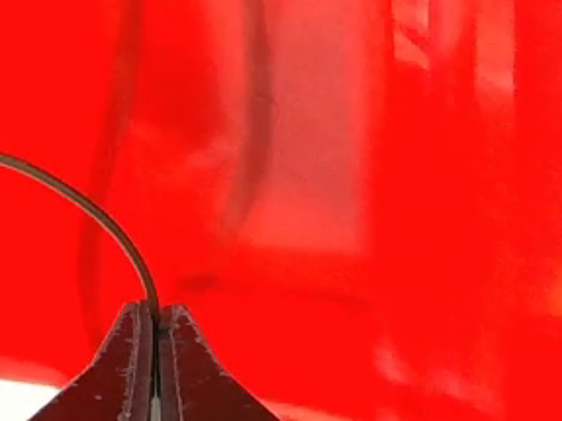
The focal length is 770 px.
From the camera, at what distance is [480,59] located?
0.181 metres

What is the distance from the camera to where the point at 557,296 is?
19.6cm

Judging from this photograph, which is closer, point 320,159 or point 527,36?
point 527,36

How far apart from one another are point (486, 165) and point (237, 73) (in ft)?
0.218

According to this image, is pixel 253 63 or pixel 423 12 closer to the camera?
pixel 423 12

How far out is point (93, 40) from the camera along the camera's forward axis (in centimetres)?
20.9

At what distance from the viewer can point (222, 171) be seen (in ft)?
0.719

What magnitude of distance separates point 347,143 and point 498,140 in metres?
0.036

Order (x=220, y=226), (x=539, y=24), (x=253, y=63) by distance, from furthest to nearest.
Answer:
(x=220, y=226)
(x=253, y=63)
(x=539, y=24)

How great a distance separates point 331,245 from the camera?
0.216 meters

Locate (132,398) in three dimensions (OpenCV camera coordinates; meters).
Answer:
(-0.019, 0.024, 0.095)

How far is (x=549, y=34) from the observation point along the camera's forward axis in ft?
0.576

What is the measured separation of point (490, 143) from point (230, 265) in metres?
0.083

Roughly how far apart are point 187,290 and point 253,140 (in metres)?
0.057

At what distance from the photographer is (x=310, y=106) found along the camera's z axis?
0.658 feet

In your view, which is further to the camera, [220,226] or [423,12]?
[220,226]

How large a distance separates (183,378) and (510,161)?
4.48 inches

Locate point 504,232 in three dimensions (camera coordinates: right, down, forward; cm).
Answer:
(5.3, 0.5, 19.6)

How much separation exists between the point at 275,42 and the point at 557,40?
64mm

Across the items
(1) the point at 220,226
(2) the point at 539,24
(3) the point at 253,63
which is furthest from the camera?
(1) the point at 220,226

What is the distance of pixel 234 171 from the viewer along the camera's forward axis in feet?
0.715

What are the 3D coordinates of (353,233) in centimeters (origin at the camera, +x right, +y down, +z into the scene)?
(1.9, 0.6, 21.2)

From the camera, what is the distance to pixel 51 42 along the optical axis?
21.1 centimetres
